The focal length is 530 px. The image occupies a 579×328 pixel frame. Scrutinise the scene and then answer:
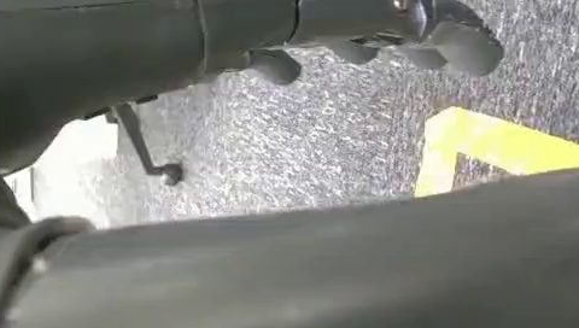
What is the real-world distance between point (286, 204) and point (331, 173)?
0.438ft

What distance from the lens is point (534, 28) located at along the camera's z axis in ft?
1.71

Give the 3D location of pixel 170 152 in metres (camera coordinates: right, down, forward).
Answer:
(-0.279, -0.028, 1.266)

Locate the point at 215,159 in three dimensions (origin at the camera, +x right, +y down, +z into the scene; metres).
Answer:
(-0.150, -0.010, 1.094)

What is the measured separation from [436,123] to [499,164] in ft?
0.32

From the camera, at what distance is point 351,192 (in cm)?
77.1

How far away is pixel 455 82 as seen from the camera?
60.6 cm

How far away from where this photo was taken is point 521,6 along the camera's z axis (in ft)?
1.74

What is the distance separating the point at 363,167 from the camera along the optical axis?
0.75 m

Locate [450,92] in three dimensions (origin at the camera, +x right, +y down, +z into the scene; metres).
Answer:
(0.194, -0.086, 0.614)

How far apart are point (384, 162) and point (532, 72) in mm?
242

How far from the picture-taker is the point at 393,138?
693mm

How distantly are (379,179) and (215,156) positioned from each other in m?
0.46

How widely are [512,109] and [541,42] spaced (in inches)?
2.97

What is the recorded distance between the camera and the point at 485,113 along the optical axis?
1.899 ft

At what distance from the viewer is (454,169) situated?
618 millimetres

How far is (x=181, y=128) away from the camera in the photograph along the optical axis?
1.21 m
